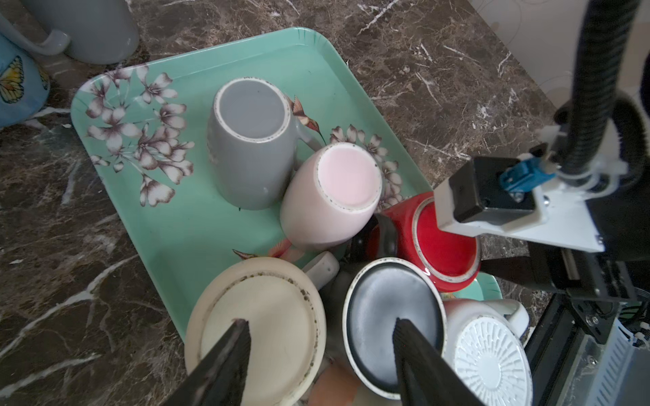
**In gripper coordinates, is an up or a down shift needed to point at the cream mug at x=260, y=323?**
For pointing at the cream mug at x=260, y=323, the required vertical shift in the end effector's frame is down.

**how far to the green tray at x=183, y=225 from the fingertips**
approx 185 mm

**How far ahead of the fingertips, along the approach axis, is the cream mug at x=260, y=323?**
About 22 mm.

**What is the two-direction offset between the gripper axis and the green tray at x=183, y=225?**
The alignment correction needed for the green tray at x=183, y=225 in the end effector's frame is 134 mm left and 29 mm down.

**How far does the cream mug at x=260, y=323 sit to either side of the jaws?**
35 mm left to line up with the cream mug at x=260, y=323.

